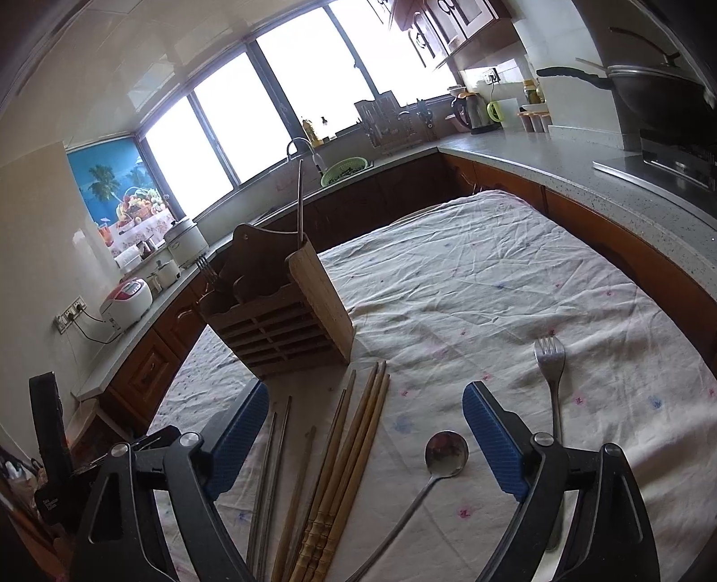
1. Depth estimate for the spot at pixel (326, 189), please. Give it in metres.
About 1.327m.
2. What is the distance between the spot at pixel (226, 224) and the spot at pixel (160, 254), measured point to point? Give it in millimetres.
~616mm
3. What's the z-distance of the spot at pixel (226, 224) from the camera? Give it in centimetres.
About 202.1cm.
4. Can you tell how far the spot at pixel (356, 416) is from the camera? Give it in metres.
The depth is 0.245m.
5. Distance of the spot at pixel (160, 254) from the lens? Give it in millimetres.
The camera is 1630mm from the spot at pixel (160, 254).
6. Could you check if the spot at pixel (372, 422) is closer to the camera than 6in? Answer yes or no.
No.
